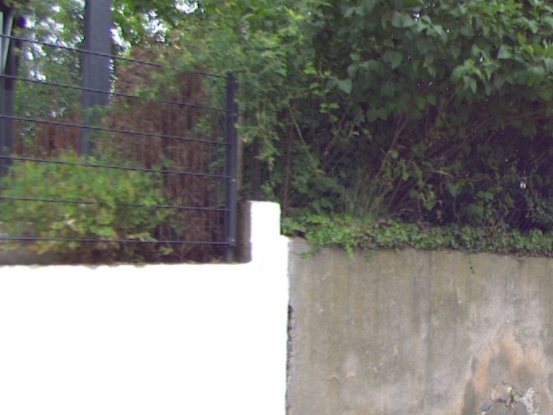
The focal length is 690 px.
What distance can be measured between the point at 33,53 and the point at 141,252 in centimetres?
122

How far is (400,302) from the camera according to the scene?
4890 millimetres

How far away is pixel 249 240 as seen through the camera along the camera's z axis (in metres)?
4.49

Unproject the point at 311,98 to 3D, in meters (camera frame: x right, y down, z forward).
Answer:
(0.29, -0.83, 5.57)

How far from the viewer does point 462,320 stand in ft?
17.1

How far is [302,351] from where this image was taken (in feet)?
14.6

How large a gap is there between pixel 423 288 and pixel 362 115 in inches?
51.4

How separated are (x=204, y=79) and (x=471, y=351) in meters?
2.78

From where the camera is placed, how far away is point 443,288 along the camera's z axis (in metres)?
5.11

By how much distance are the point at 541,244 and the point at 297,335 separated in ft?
8.41

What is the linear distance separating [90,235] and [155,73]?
3.15 ft

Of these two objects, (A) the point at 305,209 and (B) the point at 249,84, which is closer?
(B) the point at 249,84

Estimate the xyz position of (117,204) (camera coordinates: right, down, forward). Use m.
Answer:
(-0.89, -0.01, 4.26)

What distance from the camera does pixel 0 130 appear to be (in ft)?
29.3

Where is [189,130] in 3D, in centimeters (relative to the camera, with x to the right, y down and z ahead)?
(-52, -46, 460)

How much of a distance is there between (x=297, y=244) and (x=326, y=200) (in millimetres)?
739

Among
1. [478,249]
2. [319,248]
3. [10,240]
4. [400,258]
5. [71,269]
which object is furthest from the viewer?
[478,249]

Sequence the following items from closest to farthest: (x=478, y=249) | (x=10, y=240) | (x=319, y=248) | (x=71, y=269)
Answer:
(x=71, y=269)
(x=10, y=240)
(x=319, y=248)
(x=478, y=249)

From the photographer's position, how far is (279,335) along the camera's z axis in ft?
14.5

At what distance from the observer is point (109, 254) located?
14.1 ft

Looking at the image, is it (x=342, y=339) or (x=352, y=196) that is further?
(x=352, y=196)

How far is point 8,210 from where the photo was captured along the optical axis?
13.9 feet

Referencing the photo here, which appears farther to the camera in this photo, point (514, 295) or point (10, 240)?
point (514, 295)
